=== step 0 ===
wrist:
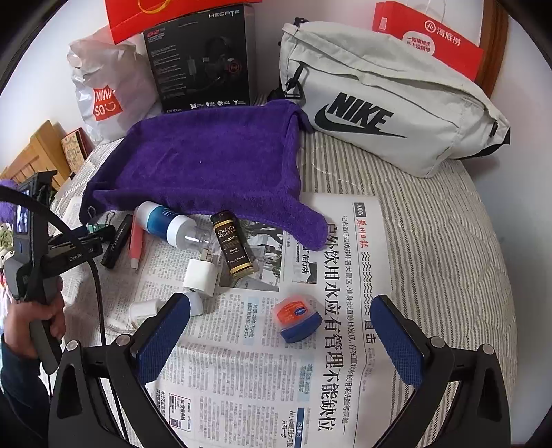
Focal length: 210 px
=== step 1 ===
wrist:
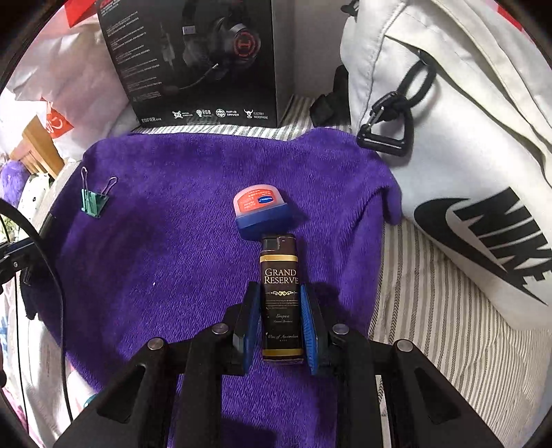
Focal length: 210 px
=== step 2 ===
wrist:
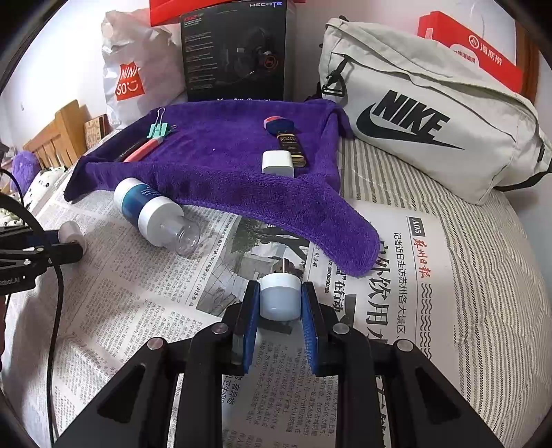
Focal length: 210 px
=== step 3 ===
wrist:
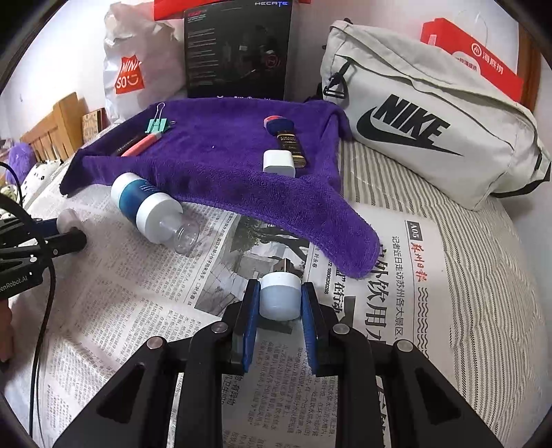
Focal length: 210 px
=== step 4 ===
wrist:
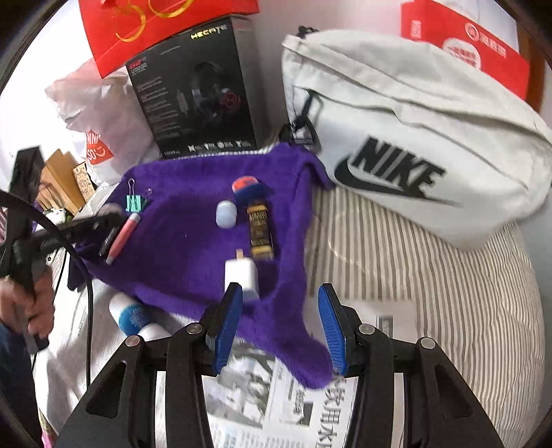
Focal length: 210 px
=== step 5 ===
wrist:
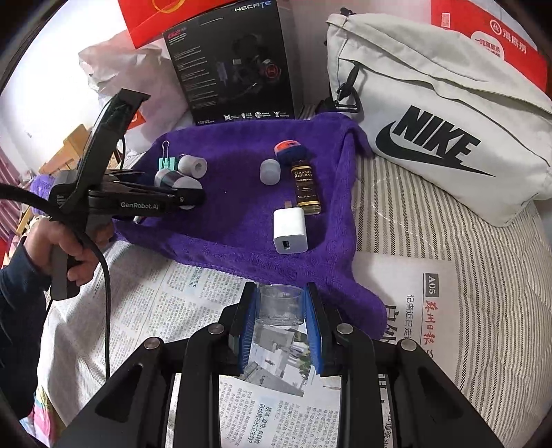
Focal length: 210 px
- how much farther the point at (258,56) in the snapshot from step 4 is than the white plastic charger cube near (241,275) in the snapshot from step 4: 4.0 inches
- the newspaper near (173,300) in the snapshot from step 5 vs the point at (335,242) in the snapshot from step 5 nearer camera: the point at (335,242) in the snapshot from step 5
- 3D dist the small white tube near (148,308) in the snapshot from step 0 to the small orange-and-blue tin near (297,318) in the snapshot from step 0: 5.2 inches
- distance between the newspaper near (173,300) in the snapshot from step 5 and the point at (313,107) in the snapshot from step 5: 16.0 inches
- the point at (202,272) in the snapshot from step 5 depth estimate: 7.5 inches
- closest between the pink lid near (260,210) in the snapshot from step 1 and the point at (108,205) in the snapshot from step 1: the pink lid near (260,210) in the snapshot from step 1
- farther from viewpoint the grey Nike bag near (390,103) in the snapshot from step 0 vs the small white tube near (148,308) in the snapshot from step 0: the grey Nike bag
